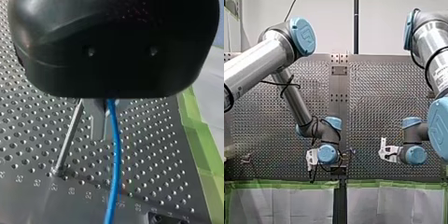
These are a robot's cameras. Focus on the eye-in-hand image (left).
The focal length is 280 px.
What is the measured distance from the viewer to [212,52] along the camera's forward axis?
843 millimetres

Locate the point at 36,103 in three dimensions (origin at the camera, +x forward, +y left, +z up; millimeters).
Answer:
(409, 110, 13)

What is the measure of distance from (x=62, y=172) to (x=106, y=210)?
6.5 centimetres

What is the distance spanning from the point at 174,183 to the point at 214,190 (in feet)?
0.19

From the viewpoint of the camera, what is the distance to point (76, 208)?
0.981 ft

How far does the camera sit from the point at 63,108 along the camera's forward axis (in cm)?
41.8

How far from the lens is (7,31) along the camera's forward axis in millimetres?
543

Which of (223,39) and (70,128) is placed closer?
(70,128)

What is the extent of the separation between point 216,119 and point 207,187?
0.19 meters

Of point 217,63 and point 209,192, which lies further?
point 217,63

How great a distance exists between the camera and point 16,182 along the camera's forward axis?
0.972 ft

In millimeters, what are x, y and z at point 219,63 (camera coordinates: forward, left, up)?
(803, -286, 131)

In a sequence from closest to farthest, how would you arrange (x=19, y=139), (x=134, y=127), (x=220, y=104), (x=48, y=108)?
(x=19, y=139) < (x=48, y=108) < (x=134, y=127) < (x=220, y=104)

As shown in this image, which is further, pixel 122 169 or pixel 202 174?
pixel 202 174

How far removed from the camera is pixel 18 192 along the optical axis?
0.29 m

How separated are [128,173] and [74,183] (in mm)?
76

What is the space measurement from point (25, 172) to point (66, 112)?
12.8 centimetres

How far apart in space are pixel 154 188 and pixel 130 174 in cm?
3.4

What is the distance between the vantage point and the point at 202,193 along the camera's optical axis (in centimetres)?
38.4

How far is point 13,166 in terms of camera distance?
313 millimetres

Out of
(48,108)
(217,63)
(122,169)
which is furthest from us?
(217,63)

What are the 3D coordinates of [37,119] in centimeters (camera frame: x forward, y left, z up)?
(38.6, 10.3, -1.1)

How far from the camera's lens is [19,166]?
314 millimetres
